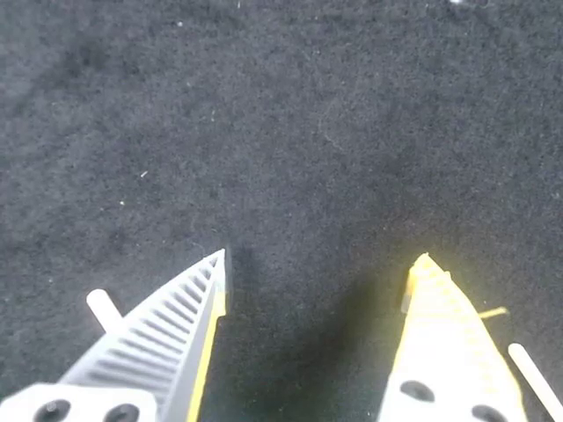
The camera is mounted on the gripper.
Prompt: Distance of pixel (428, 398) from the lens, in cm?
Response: 7.3 centimeters

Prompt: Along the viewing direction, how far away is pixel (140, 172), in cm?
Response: 13.2 centimeters

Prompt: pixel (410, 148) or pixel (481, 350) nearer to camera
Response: pixel (481, 350)

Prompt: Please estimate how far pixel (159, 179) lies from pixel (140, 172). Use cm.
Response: 0.6 centimeters

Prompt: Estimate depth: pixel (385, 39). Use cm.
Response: 14.3 centimeters

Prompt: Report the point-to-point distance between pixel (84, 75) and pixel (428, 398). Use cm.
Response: 12.8 centimeters

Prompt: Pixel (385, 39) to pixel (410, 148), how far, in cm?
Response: 4.0 centimeters

